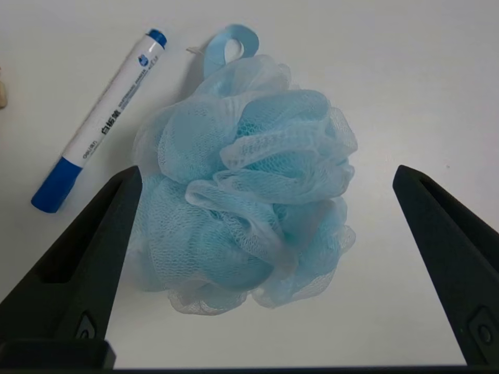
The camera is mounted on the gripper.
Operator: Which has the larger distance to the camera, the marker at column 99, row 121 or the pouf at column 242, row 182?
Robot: the marker
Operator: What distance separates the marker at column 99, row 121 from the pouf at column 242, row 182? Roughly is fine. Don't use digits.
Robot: fifteen centimetres
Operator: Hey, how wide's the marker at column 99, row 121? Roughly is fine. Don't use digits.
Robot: two centimetres
